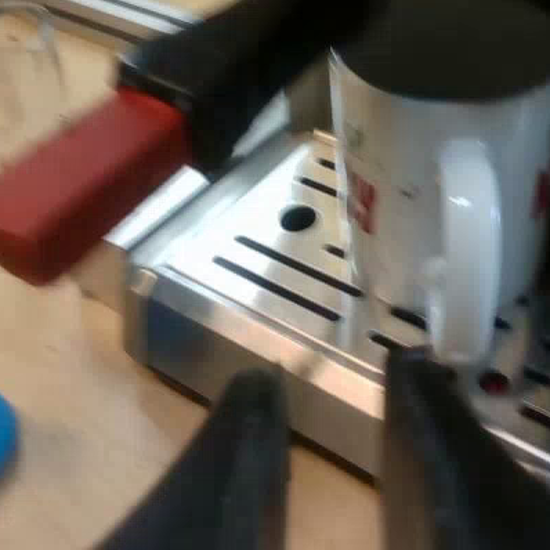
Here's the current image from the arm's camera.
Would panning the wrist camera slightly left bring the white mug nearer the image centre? no
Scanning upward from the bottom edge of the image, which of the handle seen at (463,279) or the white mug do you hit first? the handle
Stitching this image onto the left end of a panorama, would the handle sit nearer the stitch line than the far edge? yes
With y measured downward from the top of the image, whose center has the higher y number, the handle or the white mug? the handle
